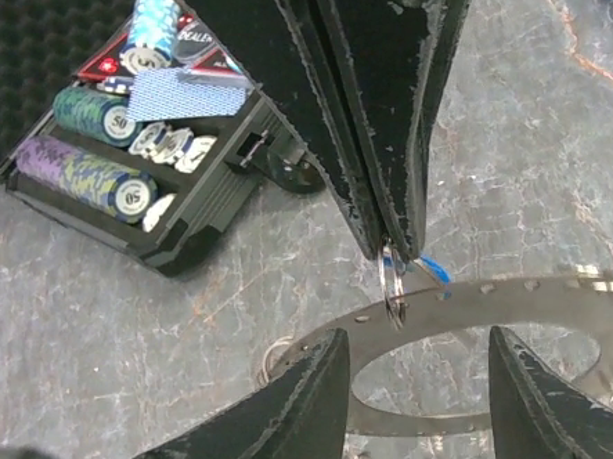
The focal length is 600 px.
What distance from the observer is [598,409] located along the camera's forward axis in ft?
0.283

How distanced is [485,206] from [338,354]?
299 millimetres

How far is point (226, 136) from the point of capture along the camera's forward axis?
1.501 feet

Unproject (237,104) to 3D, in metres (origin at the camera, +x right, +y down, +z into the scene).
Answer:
(-0.050, -0.095, 0.482)

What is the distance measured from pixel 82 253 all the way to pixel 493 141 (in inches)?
14.03

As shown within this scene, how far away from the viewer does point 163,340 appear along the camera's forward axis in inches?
18.23

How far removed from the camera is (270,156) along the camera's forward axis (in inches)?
17.79

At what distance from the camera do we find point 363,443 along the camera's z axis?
353 mm

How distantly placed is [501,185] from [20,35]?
0.456m

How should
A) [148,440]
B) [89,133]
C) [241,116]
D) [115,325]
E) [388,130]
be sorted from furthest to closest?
[89,133]
[115,325]
[241,116]
[148,440]
[388,130]

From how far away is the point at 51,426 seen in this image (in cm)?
46.8

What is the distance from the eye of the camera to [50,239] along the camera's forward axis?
57.9 centimetres

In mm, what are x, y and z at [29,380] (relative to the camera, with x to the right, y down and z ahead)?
(-208, 118, 502)

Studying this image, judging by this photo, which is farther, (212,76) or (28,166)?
(28,166)

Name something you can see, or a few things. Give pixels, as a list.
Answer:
- key (393, 285)

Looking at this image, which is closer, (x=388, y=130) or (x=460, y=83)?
(x=388, y=130)

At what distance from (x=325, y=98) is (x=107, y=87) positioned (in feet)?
1.524

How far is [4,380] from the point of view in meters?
0.514
